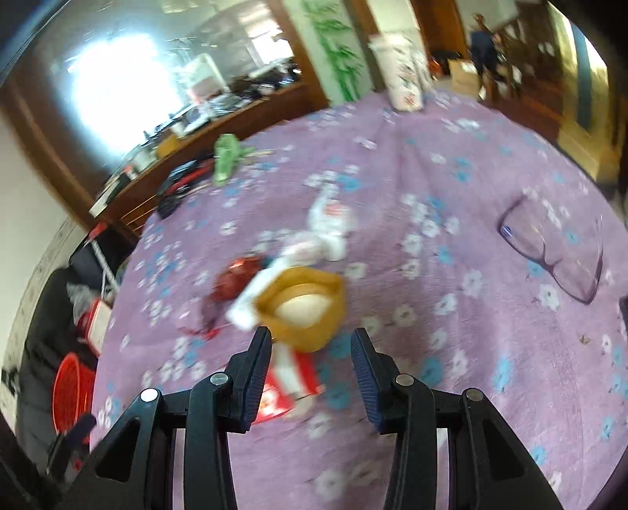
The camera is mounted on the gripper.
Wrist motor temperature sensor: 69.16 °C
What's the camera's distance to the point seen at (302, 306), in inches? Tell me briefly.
Looks like 7.8 in.
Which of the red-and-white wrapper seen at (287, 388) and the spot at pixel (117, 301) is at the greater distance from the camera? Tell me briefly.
That's the spot at pixel (117, 301).
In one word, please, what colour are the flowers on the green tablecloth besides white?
Blue (the tablecloth is actually purple)
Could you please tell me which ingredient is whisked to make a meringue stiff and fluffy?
Egg whites
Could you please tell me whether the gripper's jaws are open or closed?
Open
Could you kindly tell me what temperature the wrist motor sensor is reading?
The wrist motor temperature sensor is reading 69.16 °C.
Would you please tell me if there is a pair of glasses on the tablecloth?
Yes, a pair of glasses is lying on the right side of the tablecloth.
